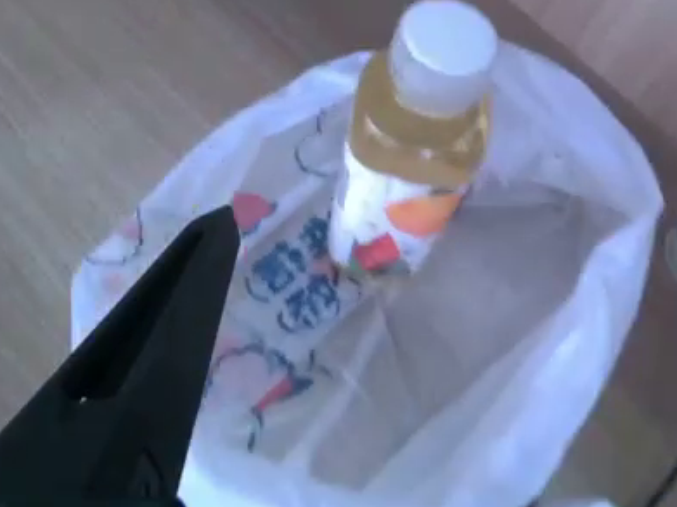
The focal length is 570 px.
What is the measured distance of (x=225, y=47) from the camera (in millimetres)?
409

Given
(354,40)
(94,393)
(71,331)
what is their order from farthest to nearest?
1. (354,40)
2. (71,331)
3. (94,393)

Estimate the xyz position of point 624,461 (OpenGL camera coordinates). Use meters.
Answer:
(0.175, -0.128, -0.326)

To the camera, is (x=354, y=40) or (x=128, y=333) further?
(x=354, y=40)

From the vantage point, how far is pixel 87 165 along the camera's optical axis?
35.8cm

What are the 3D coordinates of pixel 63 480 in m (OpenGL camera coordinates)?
(-0.031, -0.026, -0.068)

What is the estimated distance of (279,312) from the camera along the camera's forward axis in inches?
13.26

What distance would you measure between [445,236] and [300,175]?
9.8 cm

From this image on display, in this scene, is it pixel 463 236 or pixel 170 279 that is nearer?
pixel 170 279

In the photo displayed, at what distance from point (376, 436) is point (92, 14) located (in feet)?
1.107

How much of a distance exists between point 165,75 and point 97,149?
0.229ft

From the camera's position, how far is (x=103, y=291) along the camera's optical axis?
30.0cm

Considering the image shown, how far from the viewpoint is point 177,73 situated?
39.4 cm

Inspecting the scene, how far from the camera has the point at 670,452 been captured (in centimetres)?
33.1

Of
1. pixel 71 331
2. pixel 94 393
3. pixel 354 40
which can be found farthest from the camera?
pixel 354 40

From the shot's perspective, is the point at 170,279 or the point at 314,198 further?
the point at 314,198

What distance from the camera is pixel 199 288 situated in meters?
0.103

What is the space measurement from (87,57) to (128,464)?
1.232ft

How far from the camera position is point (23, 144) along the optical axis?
0.359 metres

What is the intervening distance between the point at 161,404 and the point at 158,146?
12.17 inches

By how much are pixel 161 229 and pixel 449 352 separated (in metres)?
0.175

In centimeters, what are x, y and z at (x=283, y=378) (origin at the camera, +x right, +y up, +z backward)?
(-3.1, -7.2, -33.1)

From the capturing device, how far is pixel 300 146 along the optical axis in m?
0.337
